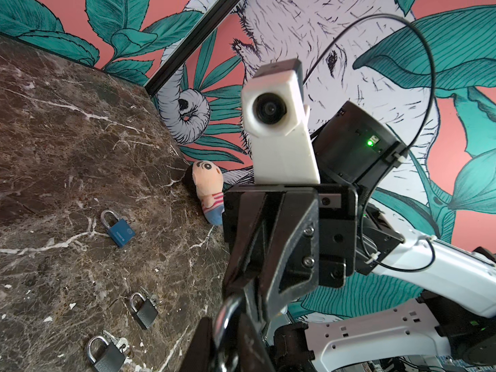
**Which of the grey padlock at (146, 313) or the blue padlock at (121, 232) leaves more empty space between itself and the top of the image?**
The grey padlock

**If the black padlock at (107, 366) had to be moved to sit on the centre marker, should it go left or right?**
Right

